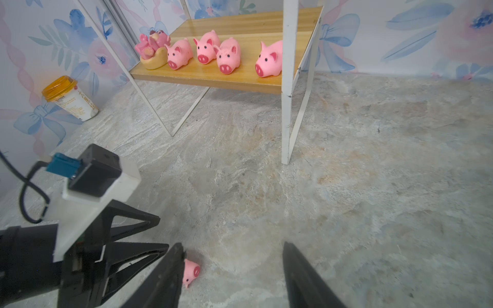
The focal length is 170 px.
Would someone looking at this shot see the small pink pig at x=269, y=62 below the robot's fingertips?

no

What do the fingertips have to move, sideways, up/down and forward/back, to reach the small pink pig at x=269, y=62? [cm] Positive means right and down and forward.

(3.6, -8.7, 14.9)

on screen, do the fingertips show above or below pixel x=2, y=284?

above

